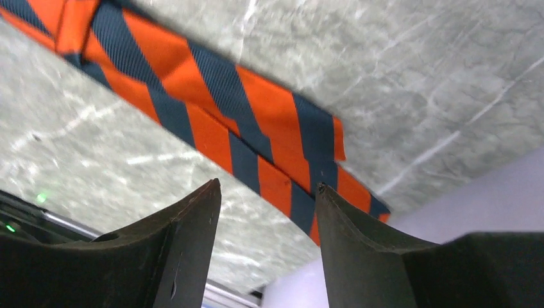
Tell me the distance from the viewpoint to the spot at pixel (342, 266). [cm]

8 cm.

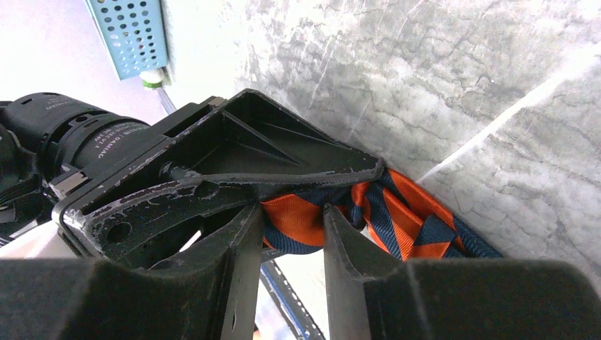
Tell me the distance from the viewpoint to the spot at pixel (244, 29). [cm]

23 cm.

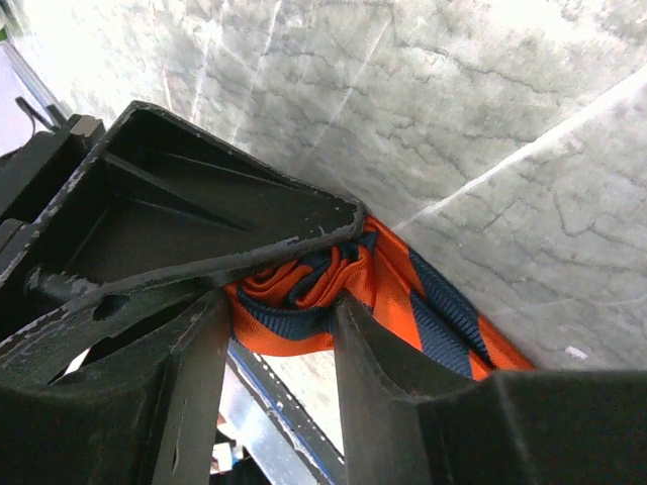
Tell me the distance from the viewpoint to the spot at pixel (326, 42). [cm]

12 cm.

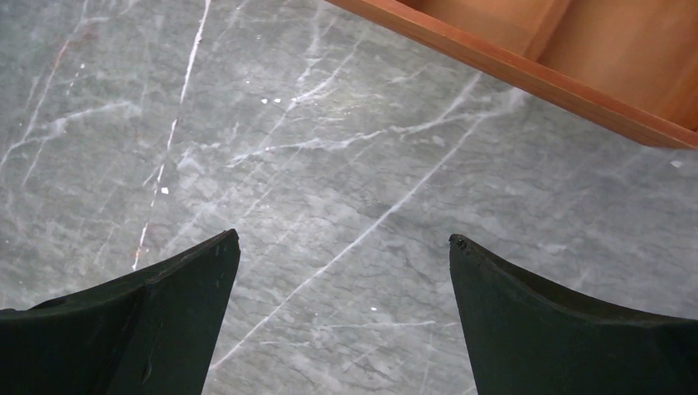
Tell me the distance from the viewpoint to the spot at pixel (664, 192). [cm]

22 cm.

